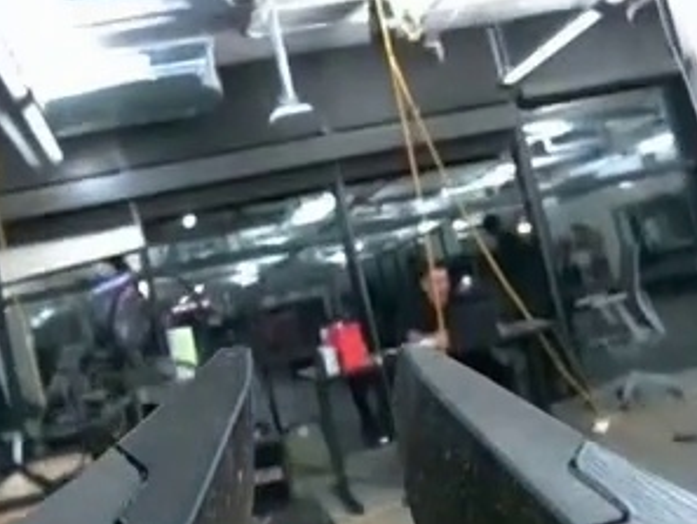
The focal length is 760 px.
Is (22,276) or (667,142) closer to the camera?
(22,276)

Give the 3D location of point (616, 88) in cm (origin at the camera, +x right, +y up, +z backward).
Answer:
(189.2, 124.6, -570.2)

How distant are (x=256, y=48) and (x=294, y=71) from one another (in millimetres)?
407

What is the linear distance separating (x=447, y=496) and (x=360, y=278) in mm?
4914

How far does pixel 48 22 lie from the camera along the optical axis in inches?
143.33

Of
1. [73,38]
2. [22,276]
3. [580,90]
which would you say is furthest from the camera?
[580,90]

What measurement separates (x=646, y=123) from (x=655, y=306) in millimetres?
1308

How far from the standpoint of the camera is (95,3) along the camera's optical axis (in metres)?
3.678

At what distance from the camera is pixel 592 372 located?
5.473 meters

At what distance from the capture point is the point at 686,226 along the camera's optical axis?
5666 mm

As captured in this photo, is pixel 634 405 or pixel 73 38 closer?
pixel 73 38

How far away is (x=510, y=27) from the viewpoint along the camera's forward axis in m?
5.595

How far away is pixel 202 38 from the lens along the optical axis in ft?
13.931

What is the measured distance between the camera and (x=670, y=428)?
4.771 meters

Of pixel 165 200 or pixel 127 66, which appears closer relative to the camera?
pixel 127 66

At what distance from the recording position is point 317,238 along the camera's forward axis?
5.016m

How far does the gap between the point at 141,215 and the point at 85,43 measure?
3.961 ft

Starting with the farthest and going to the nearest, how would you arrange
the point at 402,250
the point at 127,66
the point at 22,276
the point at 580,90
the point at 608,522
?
the point at 580,90
the point at 402,250
the point at 22,276
the point at 127,66
the point at 608,522

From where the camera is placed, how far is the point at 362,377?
14.488 feet

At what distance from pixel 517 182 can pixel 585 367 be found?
1.355 meters

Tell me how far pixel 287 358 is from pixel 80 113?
196.3 centimetres

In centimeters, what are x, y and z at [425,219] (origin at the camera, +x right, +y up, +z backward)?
(49.7, 28.4, -520.3)

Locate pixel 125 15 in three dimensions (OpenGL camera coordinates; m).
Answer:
(-1.143, 1.261, -3.804)
